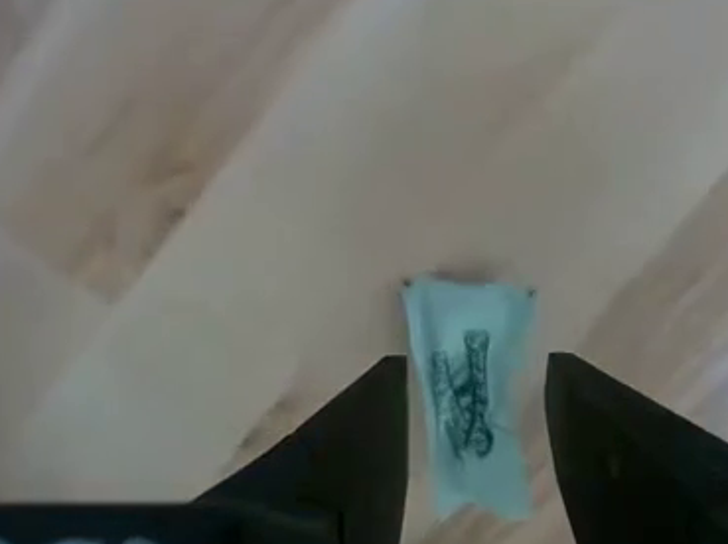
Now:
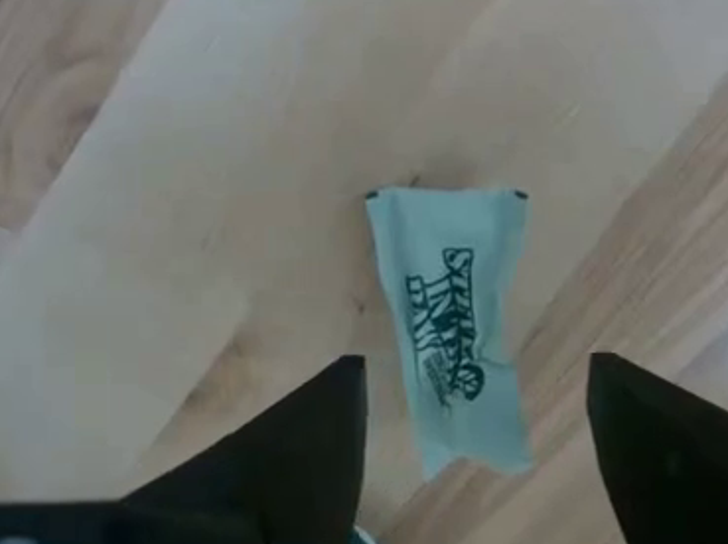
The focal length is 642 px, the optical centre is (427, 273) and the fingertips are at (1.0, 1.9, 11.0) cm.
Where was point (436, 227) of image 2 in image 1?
[459, 314]
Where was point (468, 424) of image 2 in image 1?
[478, 476]
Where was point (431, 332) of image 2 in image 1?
[451, 398]
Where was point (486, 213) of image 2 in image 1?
[500, 305]
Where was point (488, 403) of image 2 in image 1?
[495, 460]
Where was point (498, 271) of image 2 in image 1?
[508, 352]
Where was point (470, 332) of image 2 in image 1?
[484, 400]
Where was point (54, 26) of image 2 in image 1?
[158, 146]
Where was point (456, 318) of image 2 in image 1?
[472, 388]
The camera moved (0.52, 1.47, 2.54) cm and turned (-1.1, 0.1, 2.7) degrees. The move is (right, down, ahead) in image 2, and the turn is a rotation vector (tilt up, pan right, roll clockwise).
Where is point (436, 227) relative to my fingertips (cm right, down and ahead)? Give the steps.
Same point in image 1: (459, 314)
Lens distortion: small
With the camera's turn undone = (459, 314) rotated by (1.1, -0.1, -2.7) degrees = (459, 300)
Shift in y = 300 - 227 = 73 px
Pixels from centre = 300 - 273 = 27 px
Depth = (focal length * move down - pixels from centre * move ahead) / shift = (642 * 1.47 - 27 * 2.54) / 73 = (943.74 - 68.58) / 73 = 875.16 / 73 = 12.0 cm
Right of the camera = (x - centre x) * depth / focal length = (436 - 427) * 12.0 / 642 = 0.2 cm
Down from the camera = (y - centre y) * depth / focal length = (227 - 273) * 12.0 / 642 = -0.9 cm
From the fingertips = (right, down, depth) - fingertips = (0.2, -0.9, 12.0) - (1.0, 1.9, 11.0) = (-0.8, -2.8, 1.0) cm
Between the fingers? no
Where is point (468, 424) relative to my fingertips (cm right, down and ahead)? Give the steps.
Same point in image 1: (478, 476)
Lens distortion: small
With the camera's turn undone = (478, 476) rotated by (1.1, -0.1, -2.7) degrees = (486, 460)
Shift in y = 460 - 424 = 36 px
Pixels from centre = 460 - 273 = 187 px
Depth = (focal length * move down - pixels from centre * move ahead) / shift = (642 * 1.47 - 187 * 2.54) / 36 = (943.74 - 474.98) / 36 = 468.76 / 36 = 13.0 cm
Right of the camera = (x - centre x) * depth / focal length = (468 - 427) * 13.0 / 642 = 0.8 cm
Down from the camera = (y - centre y) * depth / focal length = (424 - 273) * 13.0 / 642 = 3.1 cm
From the fingertips = (right, down, depth) - fingertips = (0.8, 3.1, 13.0) - (1.0, 1.9, 11.0) = (-0.2, 1.2, 2.0) cm
Between the fingers? no
